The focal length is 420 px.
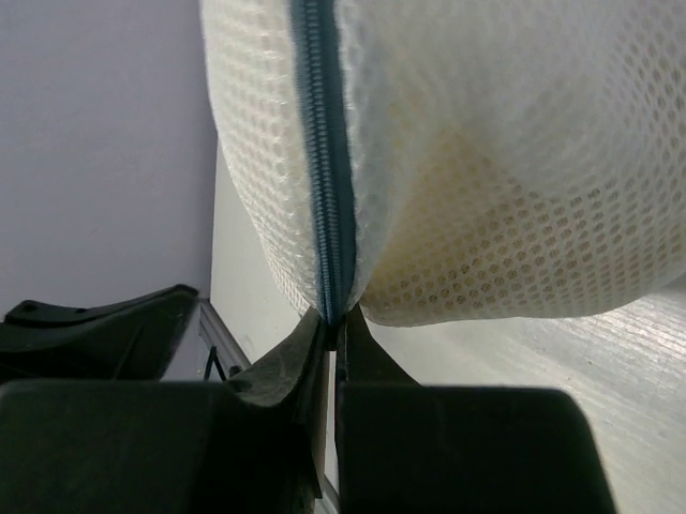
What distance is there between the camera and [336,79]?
0.273ft

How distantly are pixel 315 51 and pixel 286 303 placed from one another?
39.5cm

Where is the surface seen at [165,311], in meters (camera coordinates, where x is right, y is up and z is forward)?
(-0.112, -0.034, 0.253)

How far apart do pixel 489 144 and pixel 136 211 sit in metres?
0.666

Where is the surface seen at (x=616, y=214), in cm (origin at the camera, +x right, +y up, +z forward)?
(7.5, 1.1, 11.8)

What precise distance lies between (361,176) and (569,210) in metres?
0.064

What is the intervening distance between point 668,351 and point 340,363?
0.145 metres

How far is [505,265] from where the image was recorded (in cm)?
12.5

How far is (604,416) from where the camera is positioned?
184 millimetres

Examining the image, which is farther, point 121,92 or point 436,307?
point 121,92

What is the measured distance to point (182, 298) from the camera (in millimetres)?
252

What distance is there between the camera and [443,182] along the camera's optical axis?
116mm

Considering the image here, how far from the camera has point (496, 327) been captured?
0.754ft

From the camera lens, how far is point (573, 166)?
11.4 cm

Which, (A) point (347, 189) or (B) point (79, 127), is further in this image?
(B) point (79, 127)

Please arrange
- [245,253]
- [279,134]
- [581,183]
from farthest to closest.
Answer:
[245,253] > [581,183] > [279,134]

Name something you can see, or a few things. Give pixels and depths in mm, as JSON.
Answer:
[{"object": "bra", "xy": [515, 214], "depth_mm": 120}]

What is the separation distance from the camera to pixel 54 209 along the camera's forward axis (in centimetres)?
60.2
